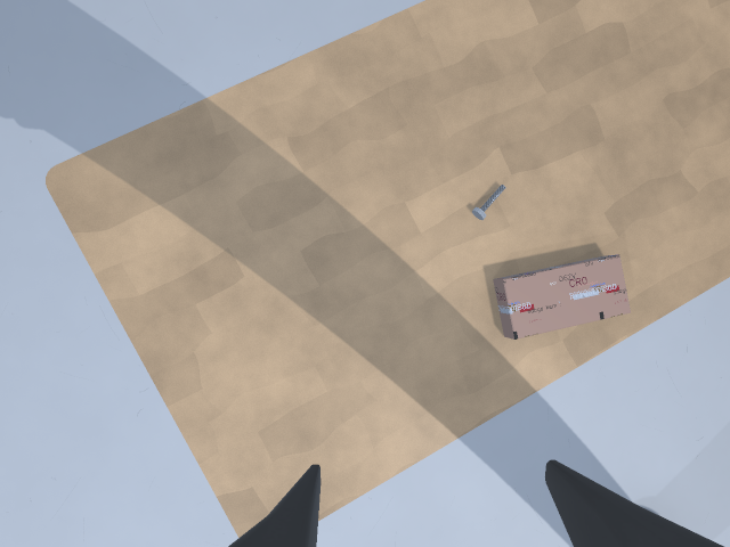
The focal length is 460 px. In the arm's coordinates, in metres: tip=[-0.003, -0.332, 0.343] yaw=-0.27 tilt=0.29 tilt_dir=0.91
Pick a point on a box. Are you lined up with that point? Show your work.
Box: pixel (561, 296)
Where the gripper would land: (340, 338)
Error right in the picture ≈ 0.182 m
Error up in the picture ≈ 0.032 m
Picture right, in the arm's axes = (cos(yaw), sin(yaw)) = (cos(-0.27), sin(-0.27)) = (0.964, -0.267)
Picture up, in the arm's axes = (-sin(yaw), cos(yaw)) = (0.267, 0.964)
Move = error right · picture right + error up · picture up = 0.182 · (0.964, -0.267) + 0.032 · (0.267, 0.964) = (0.184, -0.018) m
Target = tip + move = (-0.003, -0.332) + (0.184, -0.018) = (0.181, -0.350) m
Distance to move = √(0.184² + (-0.018)²) = 0.185 m
Lined up (within 0.02 m)? 0.185 ≥ 0.02, so no
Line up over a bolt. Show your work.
Bolt: pixel (481, 211)
Where the gripper would land: (340, 338)
Error right in the picture ≈ 0.119 m
Error up in the picture ≈ 0.103 m
Picture right, in the arm's axes = (cos(yaw), sin(yaw)) = (cos(-0.27), sin(-0.27)) = (0.964, -0.267)
Picture up, in the arm's axes = (-sin(yaw), cos(yaw)) = (0.267, 0.964)
Move = error right · picture right + error up · picture up = 0.119 · (0.964, -0.267) + 0.103 · (0.267, 0.964) = (0.142, 0.068) m
Target = tip + move = (-0.003, -0.332) + (0.142, 0.068) = (0.139, -0.264) m
Distance to move = √(0.142² + 0.068²) = 0.157 m
Lined up before moving (within 0.02 m)? 0.157 ≥ 0.02, so no
